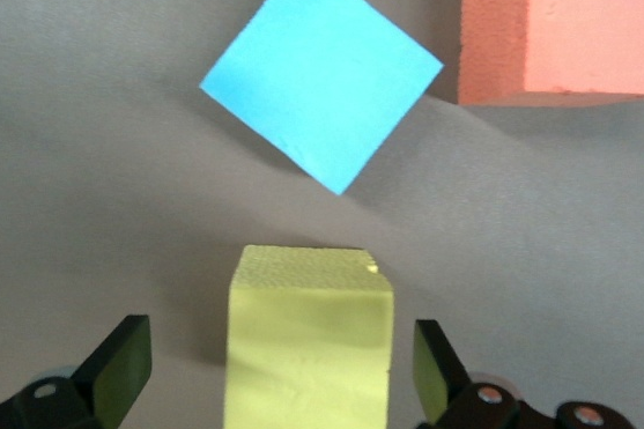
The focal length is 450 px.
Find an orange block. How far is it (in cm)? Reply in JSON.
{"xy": [570, 8], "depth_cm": 15.3}
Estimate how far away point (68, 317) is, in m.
0.21
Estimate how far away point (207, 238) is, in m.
0.21
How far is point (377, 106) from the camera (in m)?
0.15
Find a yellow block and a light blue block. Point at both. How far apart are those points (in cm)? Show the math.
Yellow block: at (311, 309), depth ~ 15.1 cm
Light blue block: at (322, 75), depth ~ 15.2 cm
Gap in the image plane ~ 7.9 cm
Depth gap = 15.2 - 15.1 = 0.1 cm
Total distance = sqrt(gap in the image plane**2 + depth gap**2) = sqrt(7.9**2 + 0.1**2) = 7.9 cm
